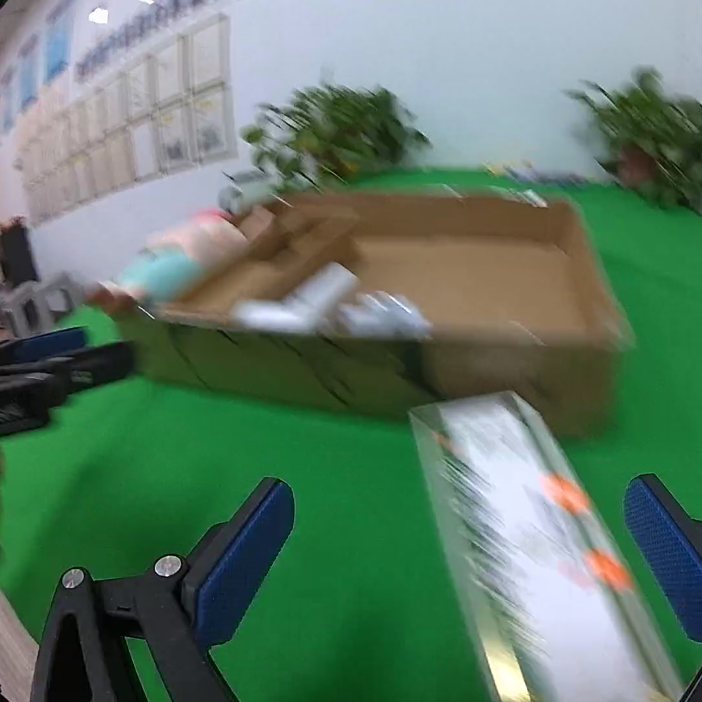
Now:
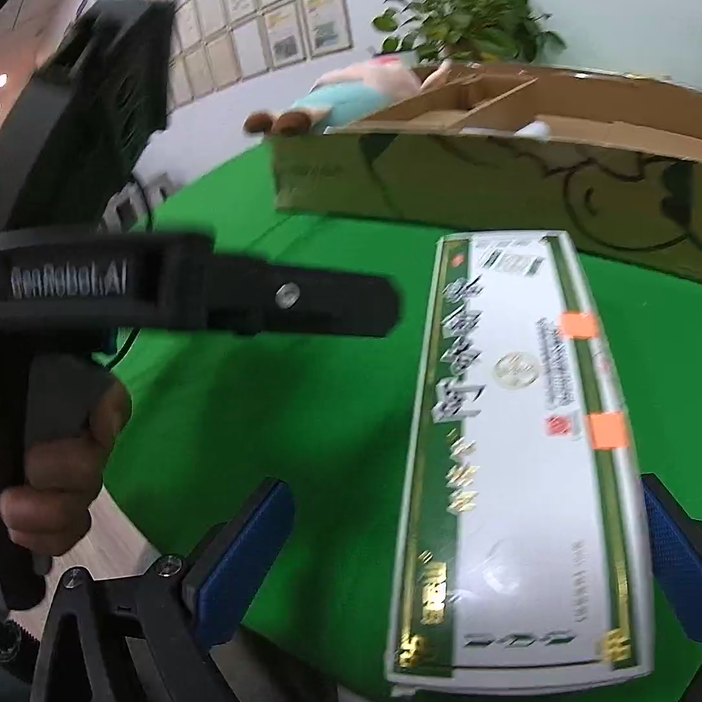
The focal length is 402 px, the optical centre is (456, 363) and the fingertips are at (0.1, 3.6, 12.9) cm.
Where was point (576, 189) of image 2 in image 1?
[327, 371]
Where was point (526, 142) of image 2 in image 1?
[288, 337]
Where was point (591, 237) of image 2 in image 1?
[353, 405]
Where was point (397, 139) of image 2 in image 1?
[194, 330]
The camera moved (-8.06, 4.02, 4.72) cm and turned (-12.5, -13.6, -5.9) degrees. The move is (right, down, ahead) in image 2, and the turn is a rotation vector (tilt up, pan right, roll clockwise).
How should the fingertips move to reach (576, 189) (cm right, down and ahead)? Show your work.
Same point in image 1: (327, 371)
Lens distortion: too large to triangulate
Depth by eye ≈ 19.2 cm
Right of the camera ≈ 6.4 cm
Down from the camera ≈ -9.3 cm
From the fingertips = (right, down, depth) - fingertips = (6.4, -9.3, 19.2) - (0.1, 3.6, 12.9) = (6.3, -12.9, 6.3) cm
If I closed now, would that point be between the fingertips? no
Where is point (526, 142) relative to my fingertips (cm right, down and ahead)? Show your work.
Same point in image 1: (288, 337)
Lens distortion: too large to triangulate
Depth by eye ≈ 18.3 cm
Right of the camera ≈ 3.6 cm
Down from the camera ≈ -11.5 cm
From the fingertips = (right, down, depth) - fingertips = (3.6, -11.5, 18.3) - (0.1, 3.6, 12.9) = (3.5, -15.1, 5.4) cm
If I closed now, would that point be between the fingertips? no
